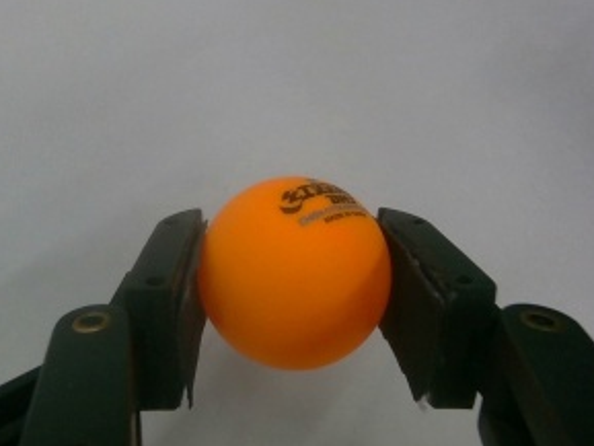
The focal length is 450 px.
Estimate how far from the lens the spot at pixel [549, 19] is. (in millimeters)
293 millimeters
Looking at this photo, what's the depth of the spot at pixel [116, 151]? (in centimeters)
16.0 centimeters
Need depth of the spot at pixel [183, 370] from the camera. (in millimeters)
74 millimeters
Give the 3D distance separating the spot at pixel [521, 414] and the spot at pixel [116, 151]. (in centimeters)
14.6 centimeters
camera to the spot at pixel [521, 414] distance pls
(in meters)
0.066 meters
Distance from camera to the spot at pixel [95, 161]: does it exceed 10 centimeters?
Yes
